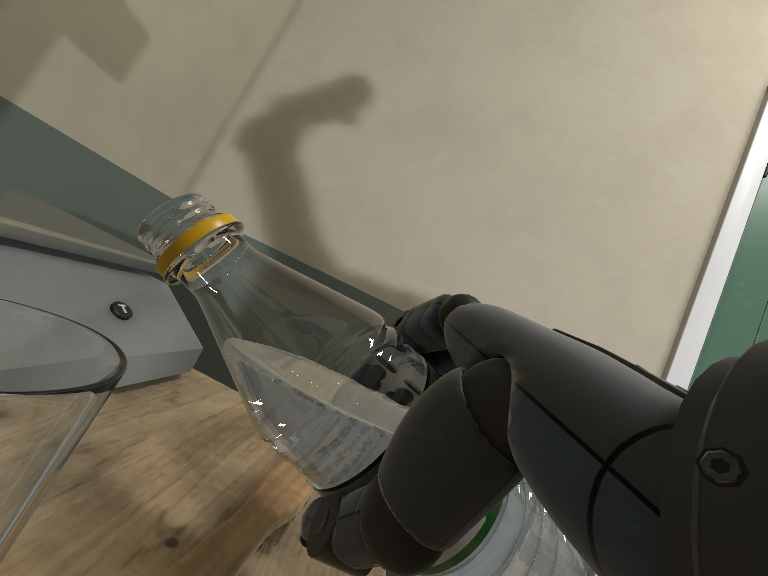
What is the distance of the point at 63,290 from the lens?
228mm

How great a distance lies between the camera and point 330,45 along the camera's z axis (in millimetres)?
782

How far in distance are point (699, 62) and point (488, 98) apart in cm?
52.8

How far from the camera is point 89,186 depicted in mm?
538

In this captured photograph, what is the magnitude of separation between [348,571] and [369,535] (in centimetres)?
3.0

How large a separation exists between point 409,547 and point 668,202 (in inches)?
37.45

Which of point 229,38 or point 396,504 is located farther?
point 229,38

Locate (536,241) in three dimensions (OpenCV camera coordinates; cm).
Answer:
(35.0, -10.7, 70.5)

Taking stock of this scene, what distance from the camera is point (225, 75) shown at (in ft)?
2.28

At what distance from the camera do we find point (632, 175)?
72.2 cm

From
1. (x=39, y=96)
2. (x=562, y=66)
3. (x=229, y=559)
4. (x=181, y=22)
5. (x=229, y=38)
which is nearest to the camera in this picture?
(x=229, y=559)

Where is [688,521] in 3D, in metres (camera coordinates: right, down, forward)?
(0.034, 0.026, 0.035)

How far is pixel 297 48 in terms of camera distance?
0.78 m

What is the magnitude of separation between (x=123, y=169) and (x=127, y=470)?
0.61 m

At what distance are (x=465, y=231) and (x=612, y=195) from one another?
0.35 m

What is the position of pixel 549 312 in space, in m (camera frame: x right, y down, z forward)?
(0.368, 0.055, 0.684)

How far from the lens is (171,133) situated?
2.086 feet

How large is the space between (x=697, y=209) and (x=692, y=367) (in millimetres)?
360

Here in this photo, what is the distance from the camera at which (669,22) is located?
2.534ft

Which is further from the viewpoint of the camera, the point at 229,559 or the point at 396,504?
the point at 229,559

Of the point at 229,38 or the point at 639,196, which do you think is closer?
the point at 229,38

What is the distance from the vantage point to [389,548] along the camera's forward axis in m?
0.07

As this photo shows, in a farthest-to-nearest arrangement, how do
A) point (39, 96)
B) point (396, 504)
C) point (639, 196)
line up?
1. point (639, 196)
2. point (39, 96)
3. point (396, 504)
